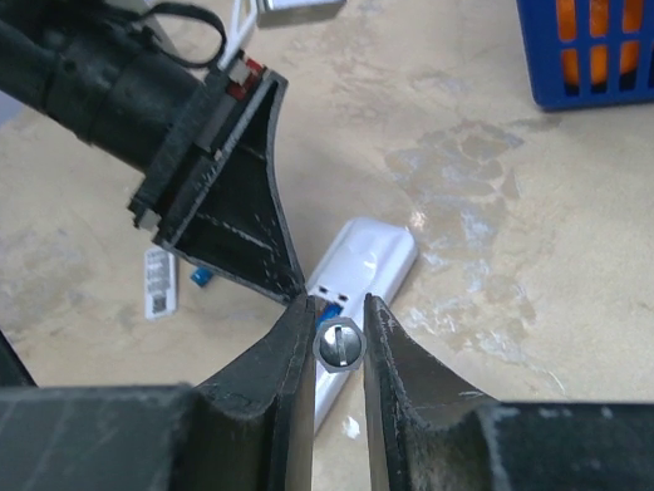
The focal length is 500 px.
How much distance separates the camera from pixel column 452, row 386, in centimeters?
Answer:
8.1 cm
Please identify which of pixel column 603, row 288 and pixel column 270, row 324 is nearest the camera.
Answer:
pixel column 603, row 288
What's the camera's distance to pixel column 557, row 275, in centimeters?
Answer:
25.1 cm
